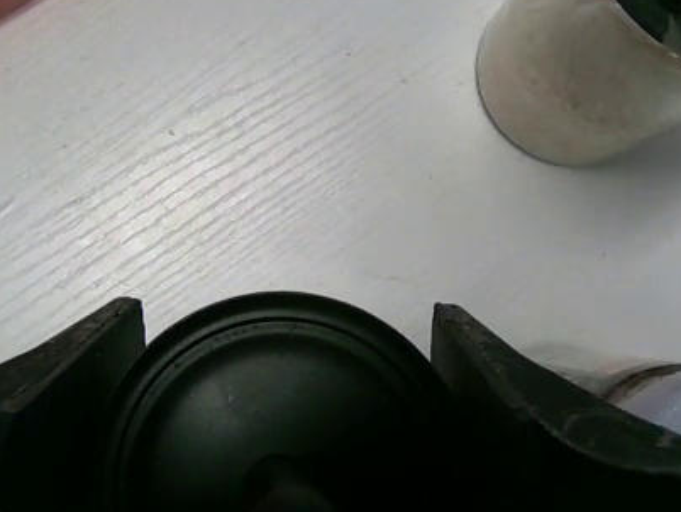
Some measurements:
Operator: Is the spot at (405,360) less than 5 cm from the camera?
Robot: no
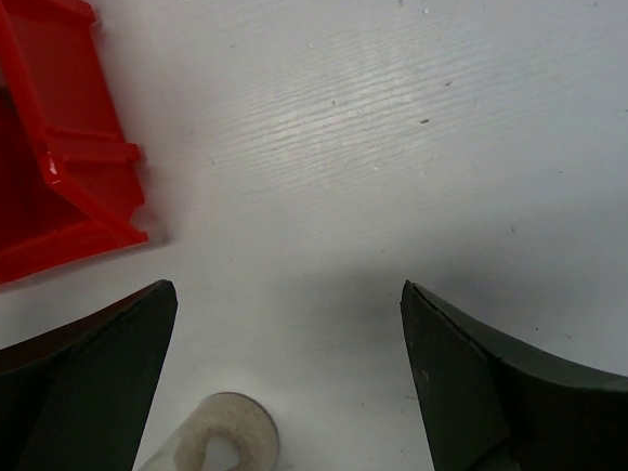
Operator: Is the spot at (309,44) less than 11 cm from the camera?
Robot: no
